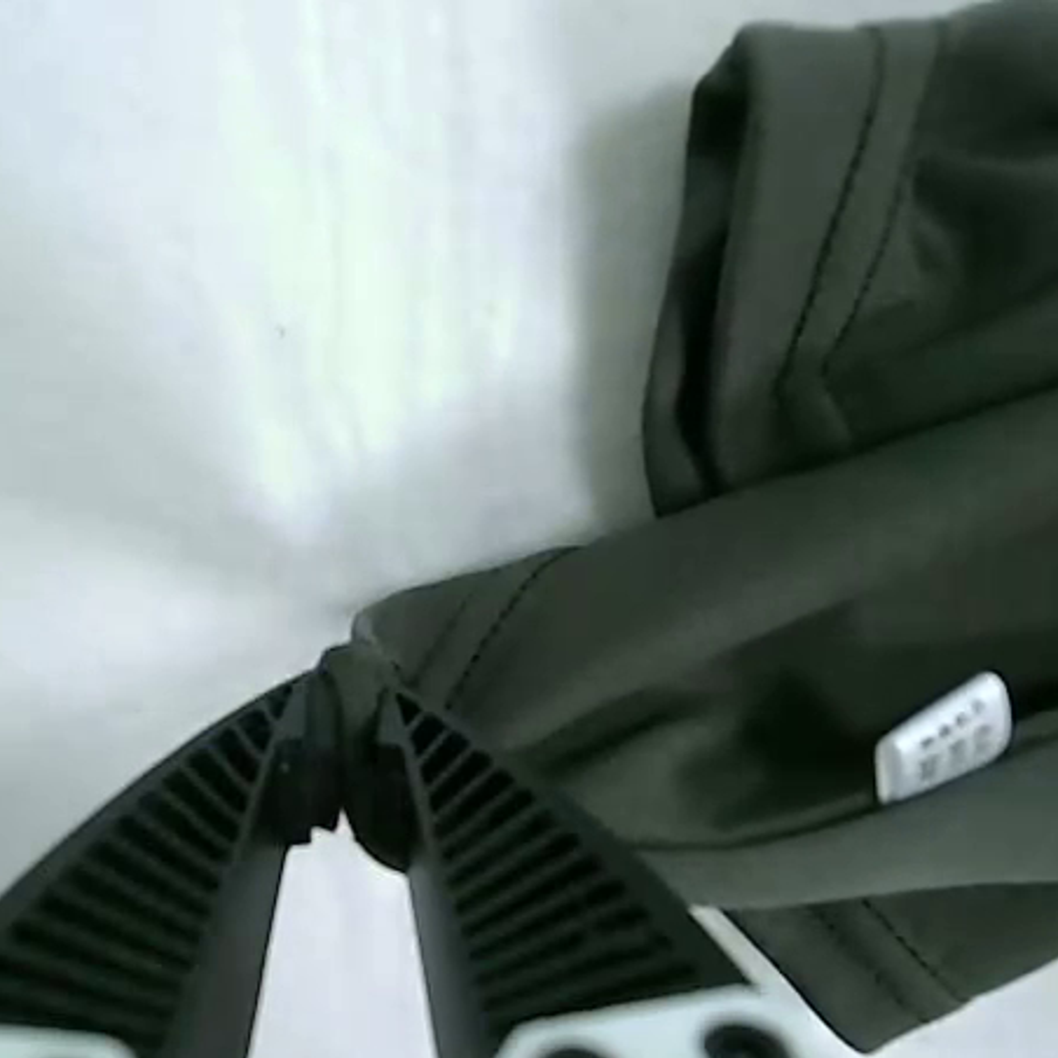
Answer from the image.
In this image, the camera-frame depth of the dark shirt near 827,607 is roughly 138 millimeters.
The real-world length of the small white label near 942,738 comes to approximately 21 millimeters.
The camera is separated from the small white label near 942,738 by 143 millimeters.
